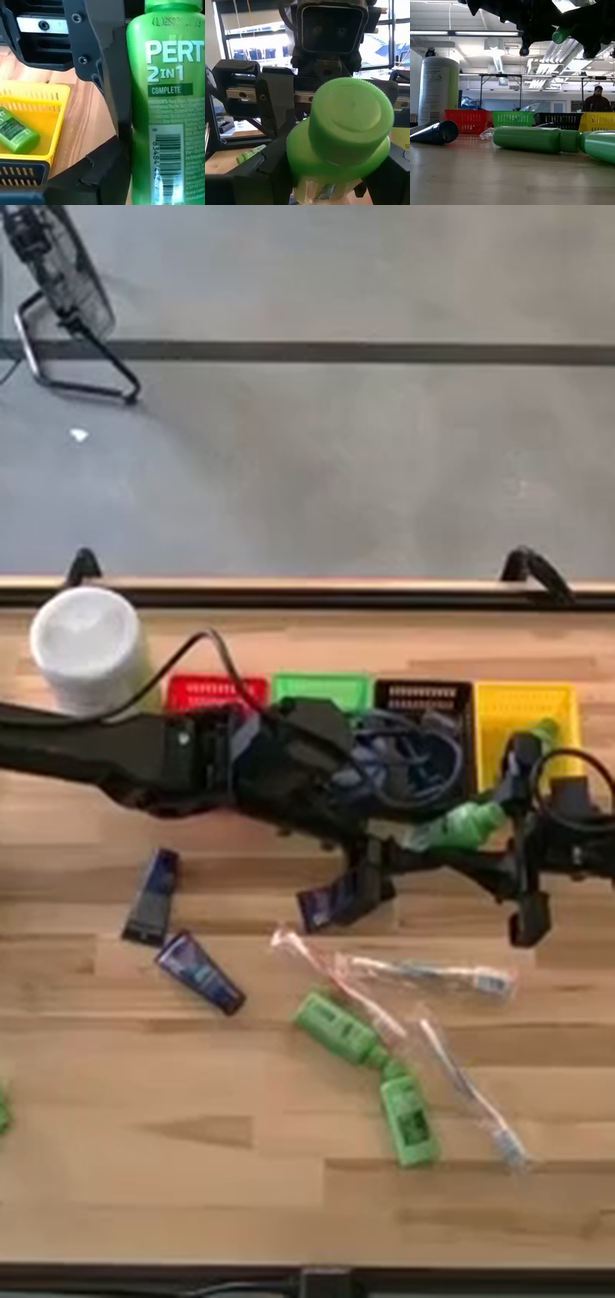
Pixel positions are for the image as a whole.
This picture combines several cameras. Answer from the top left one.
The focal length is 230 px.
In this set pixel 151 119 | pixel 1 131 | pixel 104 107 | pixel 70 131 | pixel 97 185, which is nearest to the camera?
pixel 97 185

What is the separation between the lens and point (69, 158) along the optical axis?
1.080ft

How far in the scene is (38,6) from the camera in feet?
0.489

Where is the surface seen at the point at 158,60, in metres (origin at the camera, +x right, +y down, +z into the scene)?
(0.019, -0.014, 0.076)

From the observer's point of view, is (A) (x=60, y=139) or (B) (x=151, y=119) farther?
(A) (x=60, y=139)

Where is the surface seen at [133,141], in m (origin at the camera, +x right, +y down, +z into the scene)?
(0.012, 0.015, 0.087)

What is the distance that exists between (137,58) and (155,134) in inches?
1.10

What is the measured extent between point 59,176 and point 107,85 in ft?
0.125

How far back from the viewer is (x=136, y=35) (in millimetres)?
80

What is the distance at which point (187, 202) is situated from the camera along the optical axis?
0.255ft

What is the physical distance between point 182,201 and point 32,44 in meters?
0.132

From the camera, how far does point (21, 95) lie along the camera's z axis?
0.356 meters

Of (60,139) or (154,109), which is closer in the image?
(154,109)

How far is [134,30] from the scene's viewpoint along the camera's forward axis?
8.1 cm

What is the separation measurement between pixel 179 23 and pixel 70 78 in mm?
368

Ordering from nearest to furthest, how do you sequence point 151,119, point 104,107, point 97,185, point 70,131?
1. point 97,185
2. point 151,119
3. point 70,131
4. point 104,107

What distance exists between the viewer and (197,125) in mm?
76

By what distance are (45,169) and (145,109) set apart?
0.208 meters

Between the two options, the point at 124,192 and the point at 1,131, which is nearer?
the point at 124,192

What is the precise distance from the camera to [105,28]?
0.103 meters

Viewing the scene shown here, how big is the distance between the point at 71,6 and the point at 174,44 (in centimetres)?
6.7

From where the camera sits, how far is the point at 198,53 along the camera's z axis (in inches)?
2.87

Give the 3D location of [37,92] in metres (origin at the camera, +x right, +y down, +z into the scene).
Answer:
(-0.089, -0.013, 0.350)
